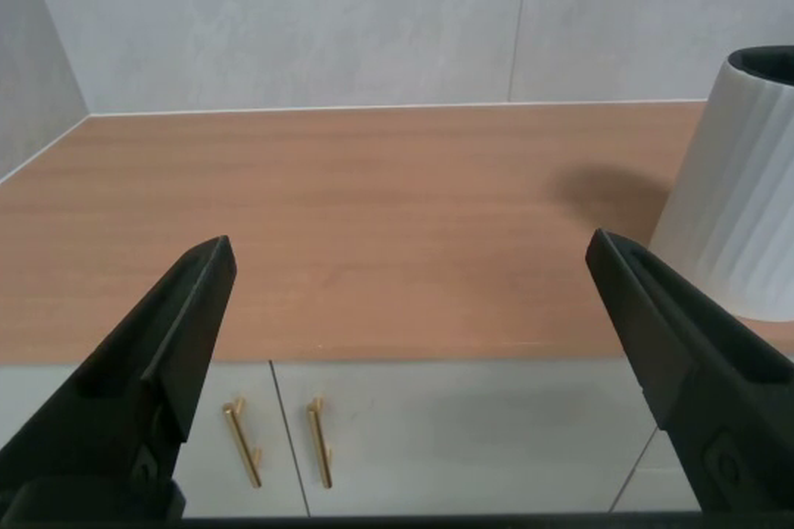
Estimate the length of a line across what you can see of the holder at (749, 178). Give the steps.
Physical span ~ 23.5 cm
Edge pixels: (749, 49), (749, 318)
Apparent span = 318 - 49 = 269 px
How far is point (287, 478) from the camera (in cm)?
61.2
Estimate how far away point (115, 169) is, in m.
0.726
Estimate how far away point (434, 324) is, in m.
0.447
